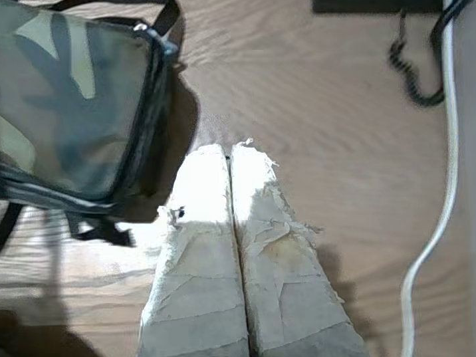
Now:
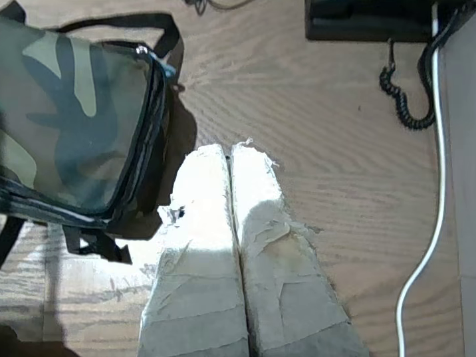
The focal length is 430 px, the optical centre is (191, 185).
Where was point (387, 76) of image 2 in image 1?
[398, 50]
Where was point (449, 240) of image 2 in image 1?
[459, 219]
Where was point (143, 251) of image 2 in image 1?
[147, 234]
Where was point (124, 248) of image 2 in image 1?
[127, 231]
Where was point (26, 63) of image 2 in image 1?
[20, 43]
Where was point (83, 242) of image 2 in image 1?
[85, 227]
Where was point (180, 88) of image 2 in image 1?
[181, 66]
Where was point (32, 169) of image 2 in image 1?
[30, 154]
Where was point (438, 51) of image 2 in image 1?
[452, 22]
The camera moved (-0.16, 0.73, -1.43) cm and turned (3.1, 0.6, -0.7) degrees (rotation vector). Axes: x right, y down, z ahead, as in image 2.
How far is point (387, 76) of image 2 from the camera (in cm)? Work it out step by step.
Match in image 1: (398, 50)
Lens distortion: small
Corrected for the turn = (398, 50) rotated by (-3.1, -0.6, 0.7) degrees = (391, 78)
Disparity in x = 391 - 387 = 4 px, too small to triangulate
Depth by eye ≈ 65.2 cm
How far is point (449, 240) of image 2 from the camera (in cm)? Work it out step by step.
Match in image 1: (459, 219)
Lens distortion: small
Corrected for the turn = (459, 219) rotated by (-3.1, -0.6, 0.7) degrees = (454, 245)
Disparity in x = 454 - 449 = 5 px, too small to triangulate
Depth by eye ≈ 61.8 cm
